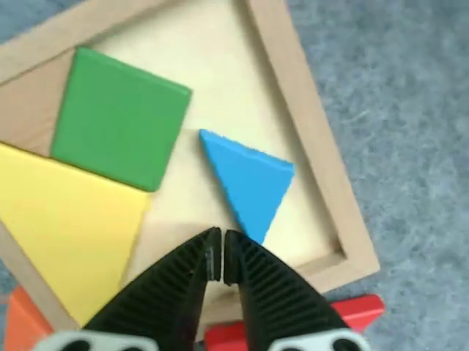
Input: Determine whether the green square near (121, 121) is wider than 4.6 centimetres.
Output: nope
Input: How far off is the green square near (121, 121) from the loose blue triangle near (249, 183), in centimeters?
Output: 4 centimetres
